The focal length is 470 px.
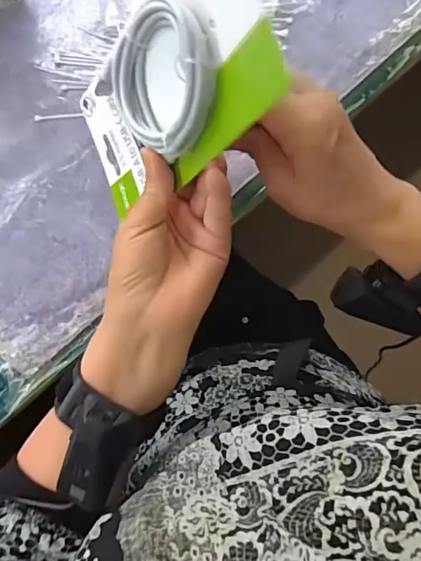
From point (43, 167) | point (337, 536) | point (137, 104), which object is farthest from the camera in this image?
point (43, 167)

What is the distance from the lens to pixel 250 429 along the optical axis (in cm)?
28.0

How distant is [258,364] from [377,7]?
0.349m

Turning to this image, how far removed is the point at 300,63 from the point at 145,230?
0.252 meters

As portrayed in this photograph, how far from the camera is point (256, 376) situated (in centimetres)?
43.8

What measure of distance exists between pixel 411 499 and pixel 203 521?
10.0cm

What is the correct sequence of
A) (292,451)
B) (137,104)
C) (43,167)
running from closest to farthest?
(292,451) → (137,104) → (43,167)

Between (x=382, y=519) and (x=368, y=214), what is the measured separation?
172 mm

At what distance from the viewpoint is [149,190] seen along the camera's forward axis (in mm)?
289

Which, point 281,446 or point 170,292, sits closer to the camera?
point 281,446

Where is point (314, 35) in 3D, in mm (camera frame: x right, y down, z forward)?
(94, -223, 435)

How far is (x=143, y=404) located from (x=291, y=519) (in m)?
0.115

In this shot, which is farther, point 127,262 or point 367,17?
point 367,17

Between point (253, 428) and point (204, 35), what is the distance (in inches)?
8.37

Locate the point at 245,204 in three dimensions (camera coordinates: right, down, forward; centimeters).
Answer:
(2.9, -6.6, 40.9)

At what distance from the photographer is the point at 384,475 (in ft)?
0.746

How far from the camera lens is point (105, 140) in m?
0.335

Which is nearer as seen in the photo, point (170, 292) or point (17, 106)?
point (170, 292)

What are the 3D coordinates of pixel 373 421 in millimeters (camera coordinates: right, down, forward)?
(85, 74, 254)

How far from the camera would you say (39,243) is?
1.279 ft

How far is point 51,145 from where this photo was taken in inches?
15.74

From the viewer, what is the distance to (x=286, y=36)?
429 millimetres

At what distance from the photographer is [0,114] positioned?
1.312 ft
